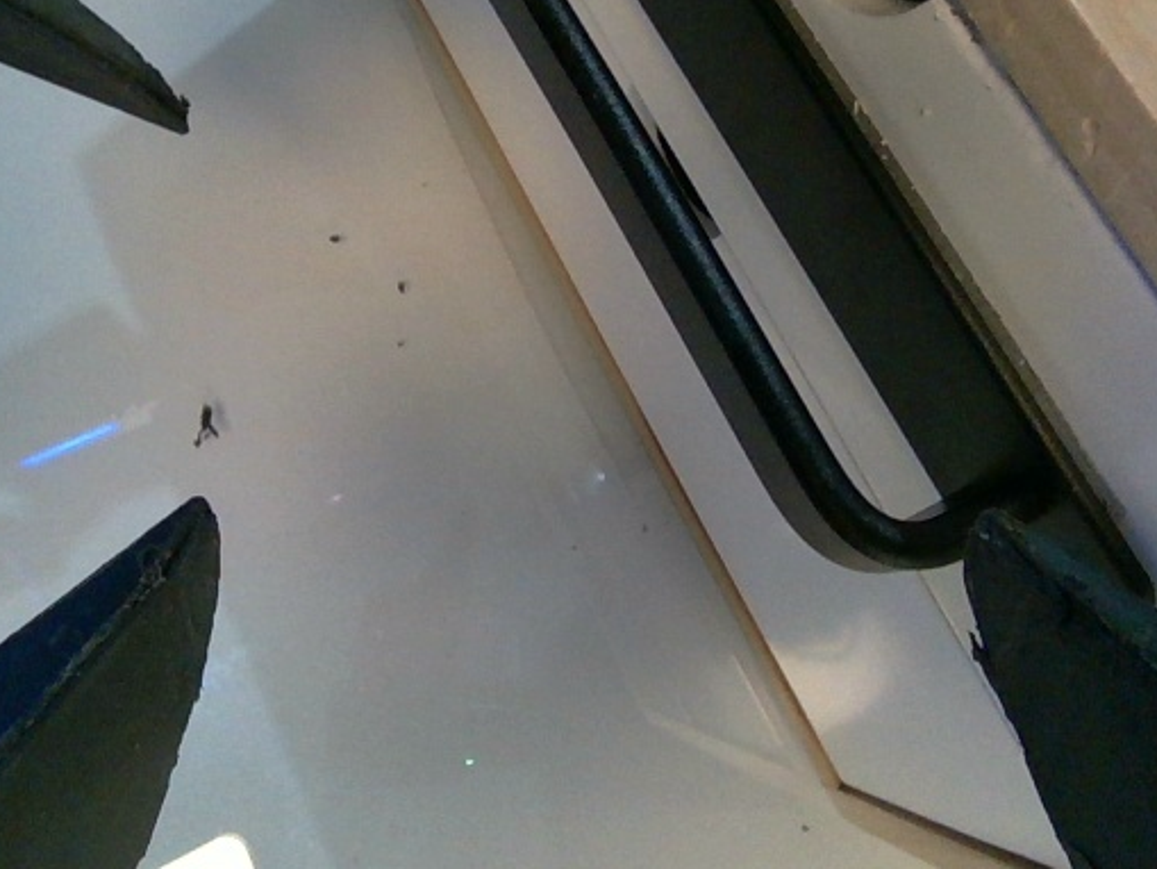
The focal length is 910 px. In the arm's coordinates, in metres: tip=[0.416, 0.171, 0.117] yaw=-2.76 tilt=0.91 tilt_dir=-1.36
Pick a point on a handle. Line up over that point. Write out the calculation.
Handle: pixel (698, 280)
Going straight down, the gripper lands at: (399, 626)
Error right in the image ≈ 0.023 m
Error up in the image ≈ 0.041 m
Image right, in the arm's axes = (cos(yaw), sin(yaw)) = (cos(-2.76), sin(-2.76)) = (-0.928, -0.372)
Image up, in the arm's axes = (-sin(yaw), cos(yaw)) = (0.372, -0.928)
Move = error right * image right + error up * image up = 0.023 * (-0.928, -0.372) + 0.041 * (0.372, -0.928) = (-0.006, -0.047) m
Target = tip + move = (0.416, 0.171) + (-0.006, -0.047) = (0.410, 0.124) m
Distance to move = sqrt((-0.006)^2 + (-0.047)^2) = 0.047 m
Lined up before the move (within 0.02 m)? 0.047 >= 0.02, so no
